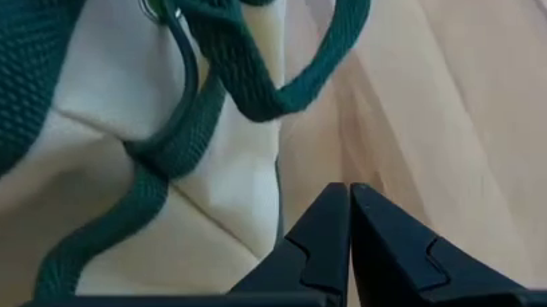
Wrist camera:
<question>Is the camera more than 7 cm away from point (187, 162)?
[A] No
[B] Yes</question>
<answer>B</answer>
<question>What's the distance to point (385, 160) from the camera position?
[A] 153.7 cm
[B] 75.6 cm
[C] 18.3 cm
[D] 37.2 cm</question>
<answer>C</answer>
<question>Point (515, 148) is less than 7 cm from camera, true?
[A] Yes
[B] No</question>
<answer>B</answer>
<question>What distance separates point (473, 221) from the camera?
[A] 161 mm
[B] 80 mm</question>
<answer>A</answer>
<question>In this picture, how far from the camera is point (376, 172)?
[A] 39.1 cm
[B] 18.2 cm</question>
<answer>B</answer>
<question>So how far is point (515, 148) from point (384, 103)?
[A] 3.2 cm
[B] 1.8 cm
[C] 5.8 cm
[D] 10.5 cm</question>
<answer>C</answer>
